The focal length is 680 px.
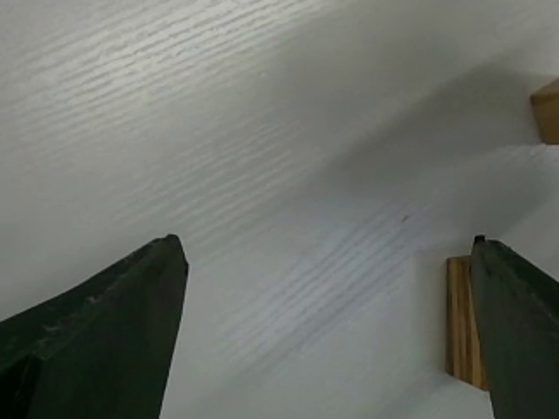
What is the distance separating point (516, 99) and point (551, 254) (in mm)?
90

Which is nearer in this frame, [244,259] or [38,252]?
[38,252]

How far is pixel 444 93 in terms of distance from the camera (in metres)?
0.32

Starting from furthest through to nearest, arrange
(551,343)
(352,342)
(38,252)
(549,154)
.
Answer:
1. (549,154)
2. (352,342)
3. (38,252)
4. (551,343)

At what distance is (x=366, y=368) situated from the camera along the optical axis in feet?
1.03

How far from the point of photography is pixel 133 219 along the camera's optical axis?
0.26 m

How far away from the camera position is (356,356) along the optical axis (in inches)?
12.30

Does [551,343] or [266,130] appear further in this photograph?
[266,130]

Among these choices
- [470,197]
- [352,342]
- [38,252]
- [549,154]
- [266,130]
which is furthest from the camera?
[549,154]

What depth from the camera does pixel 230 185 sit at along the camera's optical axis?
0.913ft

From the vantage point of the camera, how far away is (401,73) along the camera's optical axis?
0.31m

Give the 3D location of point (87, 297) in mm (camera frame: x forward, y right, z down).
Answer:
(112, -30, 14)

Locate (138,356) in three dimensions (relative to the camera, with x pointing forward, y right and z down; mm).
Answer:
(123, -24, 25)

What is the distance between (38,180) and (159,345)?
13.3 cm

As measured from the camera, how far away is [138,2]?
0.838ft

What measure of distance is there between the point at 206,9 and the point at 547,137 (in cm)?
19.3

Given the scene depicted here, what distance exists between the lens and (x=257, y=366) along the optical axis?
0.29 meters

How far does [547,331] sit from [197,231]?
0.20 meters

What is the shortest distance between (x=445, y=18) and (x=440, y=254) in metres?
0.12

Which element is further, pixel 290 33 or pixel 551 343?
pixel 290 33

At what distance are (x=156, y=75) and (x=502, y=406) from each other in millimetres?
188

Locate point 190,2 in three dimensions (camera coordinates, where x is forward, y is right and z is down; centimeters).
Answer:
(26.4, -3.4, -8.1)

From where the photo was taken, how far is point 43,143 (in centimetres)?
24.7
